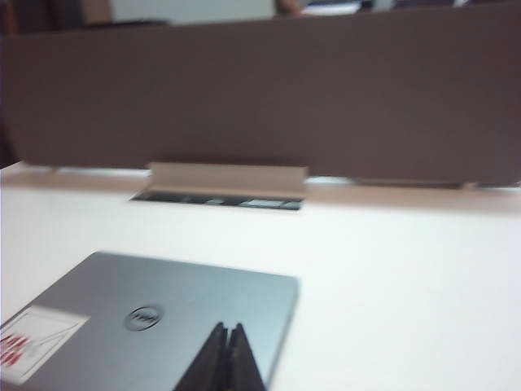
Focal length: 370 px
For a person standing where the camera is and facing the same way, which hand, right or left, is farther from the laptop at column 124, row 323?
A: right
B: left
A
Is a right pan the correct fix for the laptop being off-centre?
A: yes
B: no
B
